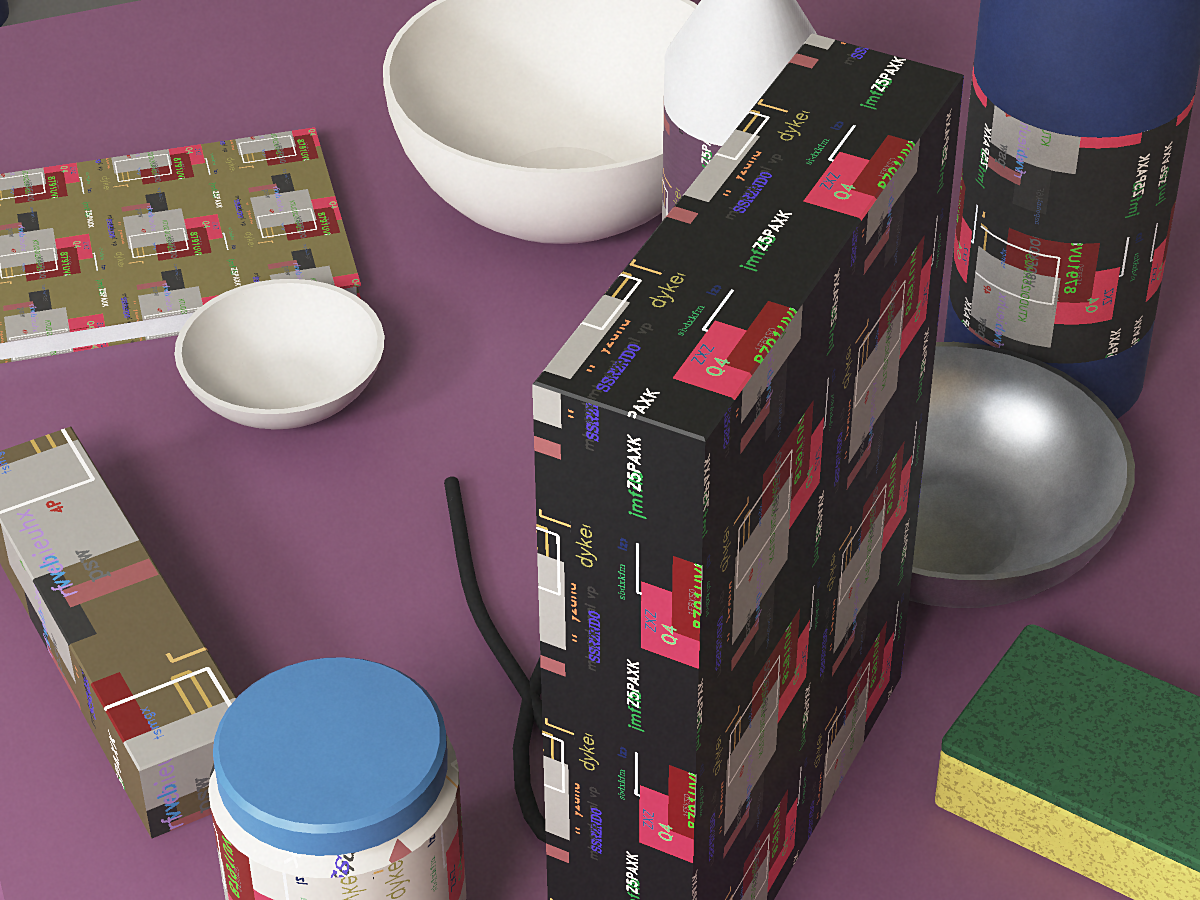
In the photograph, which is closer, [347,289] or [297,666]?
[297,666]

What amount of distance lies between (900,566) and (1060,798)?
10.1cm

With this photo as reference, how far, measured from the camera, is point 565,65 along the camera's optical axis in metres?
1.29

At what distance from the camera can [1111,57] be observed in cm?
100.2

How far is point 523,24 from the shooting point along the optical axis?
127.9 cm

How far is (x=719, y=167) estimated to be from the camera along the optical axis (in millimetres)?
803

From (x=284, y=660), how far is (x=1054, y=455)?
12.84 inches

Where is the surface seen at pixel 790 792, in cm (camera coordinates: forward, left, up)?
(92.2, -6.6, -11.9)

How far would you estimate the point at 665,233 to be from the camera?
0.78 m

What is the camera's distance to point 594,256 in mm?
1224

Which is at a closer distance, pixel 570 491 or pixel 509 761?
pixel 570 491

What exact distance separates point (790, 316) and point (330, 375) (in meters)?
0.44

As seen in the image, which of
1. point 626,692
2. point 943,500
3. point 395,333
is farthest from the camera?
point 395,333

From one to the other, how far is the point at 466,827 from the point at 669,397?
0.30 meters

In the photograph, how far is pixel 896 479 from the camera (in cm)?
92.3

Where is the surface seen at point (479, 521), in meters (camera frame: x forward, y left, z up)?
(1.095, 0.050, -0.029)

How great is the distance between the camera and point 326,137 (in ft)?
4.24
